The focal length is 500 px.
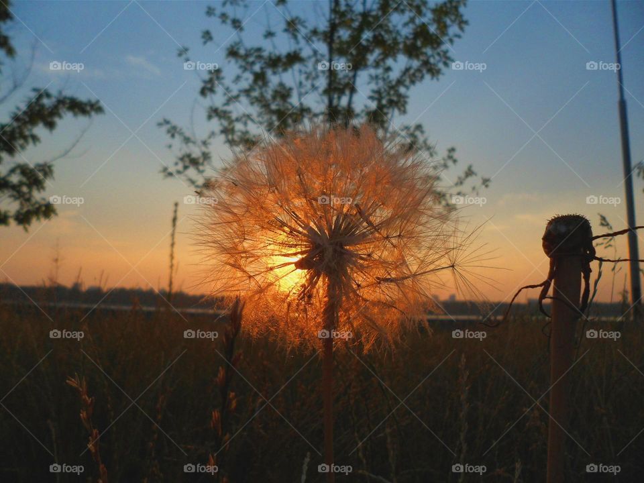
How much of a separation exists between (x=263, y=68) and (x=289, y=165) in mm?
8827

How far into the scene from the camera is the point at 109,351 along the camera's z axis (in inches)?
162

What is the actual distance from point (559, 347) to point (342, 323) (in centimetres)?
87

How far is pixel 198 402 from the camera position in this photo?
3.67 m

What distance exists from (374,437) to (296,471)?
0.55 metres

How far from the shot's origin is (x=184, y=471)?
287cm

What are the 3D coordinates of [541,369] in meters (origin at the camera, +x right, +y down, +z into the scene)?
(1.78, 1.04, 4.08)

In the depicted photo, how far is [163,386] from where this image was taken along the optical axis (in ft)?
12.6

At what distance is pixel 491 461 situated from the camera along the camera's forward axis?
10.8 ft

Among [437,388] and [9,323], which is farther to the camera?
[9,323]

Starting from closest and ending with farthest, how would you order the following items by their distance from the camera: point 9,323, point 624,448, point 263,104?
point 624,448, point 9,323, point 263,104

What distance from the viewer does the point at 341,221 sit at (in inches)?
87.4

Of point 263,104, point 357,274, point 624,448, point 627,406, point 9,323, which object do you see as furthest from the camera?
point 263,104

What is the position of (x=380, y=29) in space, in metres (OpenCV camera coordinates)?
(1.21, -4.38, 10.38)

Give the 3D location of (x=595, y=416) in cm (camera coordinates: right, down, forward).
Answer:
(202, 129, 372)

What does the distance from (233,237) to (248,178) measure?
0.98 feet

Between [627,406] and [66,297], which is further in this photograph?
[66,297]

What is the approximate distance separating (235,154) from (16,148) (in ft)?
34.6

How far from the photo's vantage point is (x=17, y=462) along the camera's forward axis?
3.10 m

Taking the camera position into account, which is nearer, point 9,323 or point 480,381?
point 480,381

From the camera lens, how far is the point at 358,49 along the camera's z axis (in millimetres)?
10172

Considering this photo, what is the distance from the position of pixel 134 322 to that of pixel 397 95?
764cm

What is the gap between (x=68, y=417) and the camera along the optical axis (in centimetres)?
343
